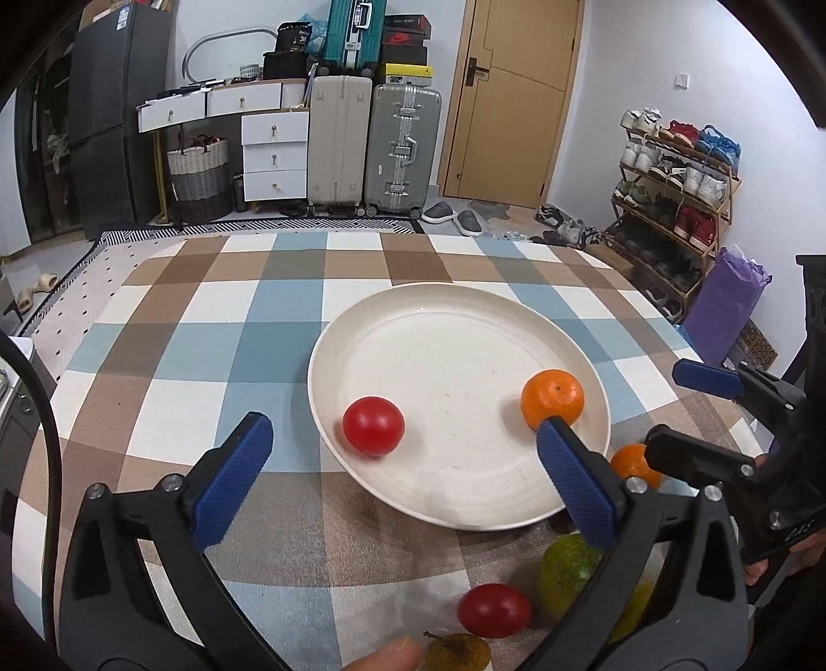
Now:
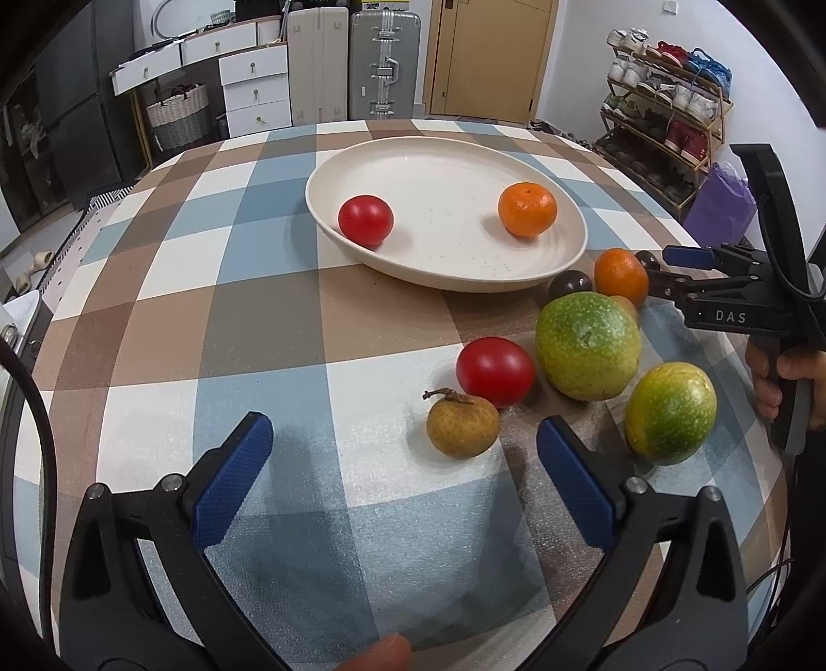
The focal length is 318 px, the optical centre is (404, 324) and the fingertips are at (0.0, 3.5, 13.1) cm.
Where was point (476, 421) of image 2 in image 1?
[470, 666]
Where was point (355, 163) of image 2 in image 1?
[365, 320]
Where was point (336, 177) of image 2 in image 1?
[343, 342]
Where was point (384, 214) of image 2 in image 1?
[394, 423]
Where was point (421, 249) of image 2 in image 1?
[433, 456]
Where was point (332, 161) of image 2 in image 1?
[339, 320]
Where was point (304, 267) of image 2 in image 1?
[305, 467]
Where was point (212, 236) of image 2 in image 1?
[205, 391]
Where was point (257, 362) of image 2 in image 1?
[261, 576]
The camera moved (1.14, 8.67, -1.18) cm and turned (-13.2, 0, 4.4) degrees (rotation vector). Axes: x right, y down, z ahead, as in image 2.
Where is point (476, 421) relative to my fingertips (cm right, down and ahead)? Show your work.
Match in image 1: (470, 666)
Lens distortion: too large to triangulate
Estimated depth ~ 11.5 cm
Right of the camera ~ 2.8 cm
Down from the camera ~ 3.7 cm
Offset = (right, down, depth) - fingertips = (2.8, 3.7, 11.5) - (0.0, 3.5, 13.1) = (2.8, 0.2, -1.6) cm
Is that point where the fingertips would close? maybe
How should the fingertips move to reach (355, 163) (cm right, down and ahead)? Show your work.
Match in image 1: (365, 320)
Lens distortion: too large to triangulate
Estimated depth ~ 26.2 cm
Right of the camera ~ -4.4 cm
Down from the camera ~ -14.7 cm
Offset = (right, down, depth) - fingertips = (-4.4, -14.7, 26.2) - (0.0, 3.5, 13.1) = (-4.4, -18.2, 13.1) cm
Is that point where the fingertips would close? no
